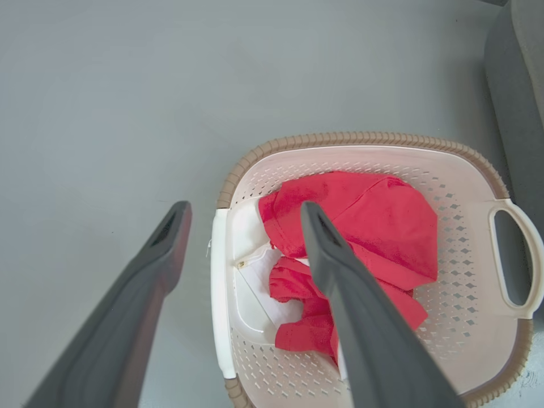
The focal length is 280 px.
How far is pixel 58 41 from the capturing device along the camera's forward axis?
0.997 feet

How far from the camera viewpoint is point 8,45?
0.284 m

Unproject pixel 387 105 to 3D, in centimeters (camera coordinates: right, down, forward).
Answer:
(17.9, -15.3, 44.6)

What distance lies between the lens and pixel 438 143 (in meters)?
0.279

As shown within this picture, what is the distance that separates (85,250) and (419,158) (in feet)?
1.223

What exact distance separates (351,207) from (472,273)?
147 millimetres

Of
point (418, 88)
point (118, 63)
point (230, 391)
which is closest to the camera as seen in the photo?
point (230, 391)

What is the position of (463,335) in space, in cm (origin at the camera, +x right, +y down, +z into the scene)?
(19.5, 13.4, 30.3)

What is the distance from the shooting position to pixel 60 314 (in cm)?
27.6

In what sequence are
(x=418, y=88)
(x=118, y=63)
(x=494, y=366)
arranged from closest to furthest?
(x=494, y=366)
(x=118, y=63)
(x=418, y=88)

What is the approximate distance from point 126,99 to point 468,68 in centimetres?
57.2

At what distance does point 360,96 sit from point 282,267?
288 millimetres

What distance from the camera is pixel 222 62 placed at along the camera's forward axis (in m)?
0.370

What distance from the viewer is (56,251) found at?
282 mm

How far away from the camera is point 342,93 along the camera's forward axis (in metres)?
0.424

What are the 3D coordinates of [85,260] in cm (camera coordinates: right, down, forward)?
(-21.1, 6.5, 29.0)

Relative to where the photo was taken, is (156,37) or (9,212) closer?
(9,212)

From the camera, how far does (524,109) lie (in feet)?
1.324

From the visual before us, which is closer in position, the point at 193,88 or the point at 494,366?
the point at 494,366

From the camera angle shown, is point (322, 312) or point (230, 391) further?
point (322, 312)

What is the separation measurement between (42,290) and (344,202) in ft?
1.115

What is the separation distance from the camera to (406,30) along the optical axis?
1.577ft

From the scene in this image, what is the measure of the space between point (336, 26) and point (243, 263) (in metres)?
0.391
